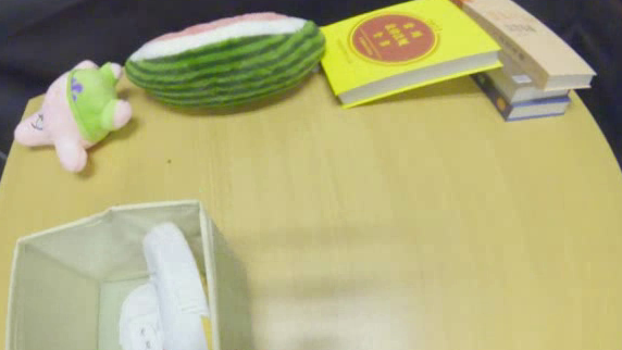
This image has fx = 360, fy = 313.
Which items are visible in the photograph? A pink and green plush toy, a watermelon-shaped plush, several books, and an open box holding white items are visible on a wooden table.
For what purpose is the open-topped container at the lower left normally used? It is normally used for storing and organising household items.
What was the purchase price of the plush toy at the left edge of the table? The photograph does not reveal its price.
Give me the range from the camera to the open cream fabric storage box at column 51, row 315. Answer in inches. 9.9
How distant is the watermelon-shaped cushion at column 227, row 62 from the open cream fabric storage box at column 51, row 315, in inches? 16.2
